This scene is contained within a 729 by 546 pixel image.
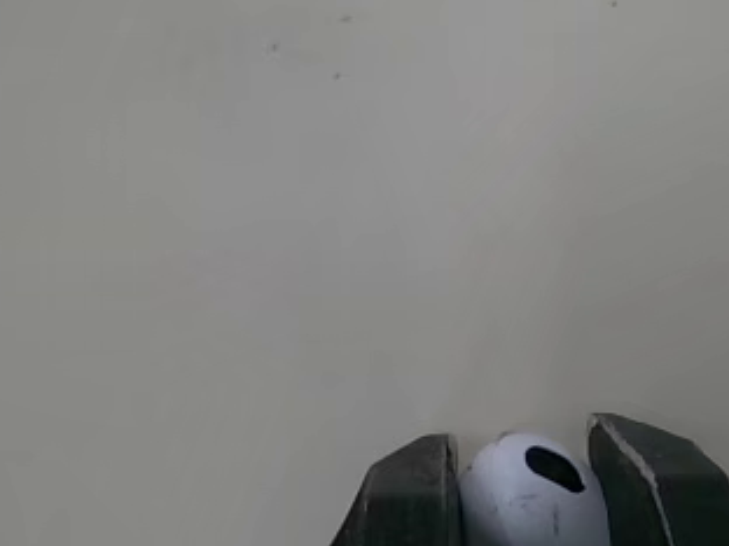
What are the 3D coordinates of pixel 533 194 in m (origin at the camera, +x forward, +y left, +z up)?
(0.105, -0.019, 0.009)

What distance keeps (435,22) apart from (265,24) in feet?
0.067

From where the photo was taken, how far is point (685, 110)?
0.336ft

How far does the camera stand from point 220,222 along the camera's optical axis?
0.366ft

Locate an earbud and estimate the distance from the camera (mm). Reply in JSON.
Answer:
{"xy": [540, 505], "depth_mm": 83}

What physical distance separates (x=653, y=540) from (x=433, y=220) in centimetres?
4.7

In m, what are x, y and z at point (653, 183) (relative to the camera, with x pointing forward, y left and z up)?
(0.102, -0.033, 0.010)

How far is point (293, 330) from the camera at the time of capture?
0.356ft

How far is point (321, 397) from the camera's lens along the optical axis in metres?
0.107

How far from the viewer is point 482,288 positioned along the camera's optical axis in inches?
4.13

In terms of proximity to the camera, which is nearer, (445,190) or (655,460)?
(655,460)

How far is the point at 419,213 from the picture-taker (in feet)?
0.352

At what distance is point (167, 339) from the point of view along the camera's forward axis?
0.111 meters

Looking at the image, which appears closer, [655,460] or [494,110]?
[655,460]

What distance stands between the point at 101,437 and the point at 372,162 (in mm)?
46

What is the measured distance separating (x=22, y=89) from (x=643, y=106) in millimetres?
74

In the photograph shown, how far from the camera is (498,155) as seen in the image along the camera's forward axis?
0.106m
